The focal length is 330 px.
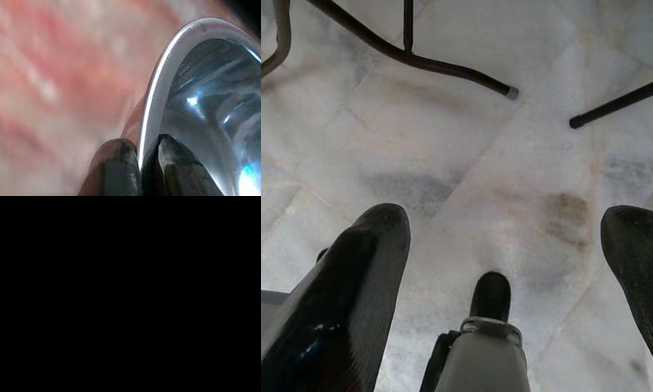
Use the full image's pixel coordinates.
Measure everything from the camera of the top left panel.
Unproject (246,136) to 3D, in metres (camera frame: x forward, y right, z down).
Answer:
(0.188, 0.066, 0.023)

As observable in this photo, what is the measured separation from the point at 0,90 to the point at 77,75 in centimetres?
7.5

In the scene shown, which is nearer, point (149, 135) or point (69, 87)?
point (149, 135)

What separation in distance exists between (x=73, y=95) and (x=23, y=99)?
4.6cm

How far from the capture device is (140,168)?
0.267 ft

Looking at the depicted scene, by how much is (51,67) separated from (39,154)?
0.257 ft

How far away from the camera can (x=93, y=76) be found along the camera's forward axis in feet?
0.93

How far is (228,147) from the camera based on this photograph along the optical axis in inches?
7.31

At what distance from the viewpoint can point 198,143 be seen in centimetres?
17.2

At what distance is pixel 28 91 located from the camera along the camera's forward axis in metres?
0.22

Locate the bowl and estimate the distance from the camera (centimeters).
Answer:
[243,167], 18.8 centimeters

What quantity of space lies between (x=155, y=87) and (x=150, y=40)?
0.32 m

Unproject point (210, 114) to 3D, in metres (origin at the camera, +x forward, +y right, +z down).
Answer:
(0.177, 0.043, 0.010)

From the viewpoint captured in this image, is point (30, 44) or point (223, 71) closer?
point (223, 71)

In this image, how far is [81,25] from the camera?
314 mm

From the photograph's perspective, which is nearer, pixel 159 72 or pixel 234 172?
pixel 159 72

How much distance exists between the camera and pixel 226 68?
0.541ft

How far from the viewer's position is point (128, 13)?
402 millimetres
